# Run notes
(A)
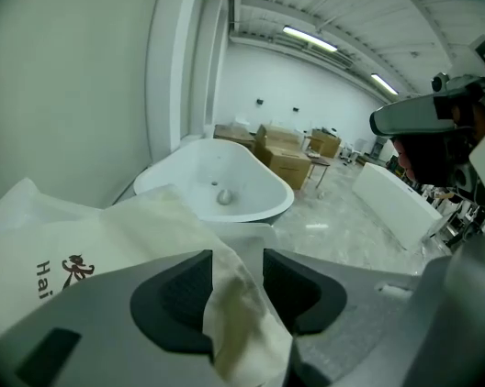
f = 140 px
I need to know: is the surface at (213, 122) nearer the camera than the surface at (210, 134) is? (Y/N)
N.
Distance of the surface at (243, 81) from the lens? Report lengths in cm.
319 cm.
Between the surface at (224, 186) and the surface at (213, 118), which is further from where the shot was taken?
The surface at (213, 118).
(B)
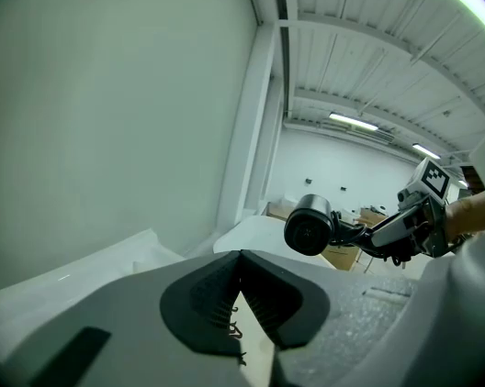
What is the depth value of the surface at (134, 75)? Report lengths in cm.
26 cm.
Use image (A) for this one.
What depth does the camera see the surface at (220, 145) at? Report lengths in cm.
143 cm.
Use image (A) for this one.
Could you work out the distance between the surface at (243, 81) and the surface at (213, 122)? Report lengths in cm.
191 cm.
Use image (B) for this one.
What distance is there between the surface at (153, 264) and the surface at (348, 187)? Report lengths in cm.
505 cm.
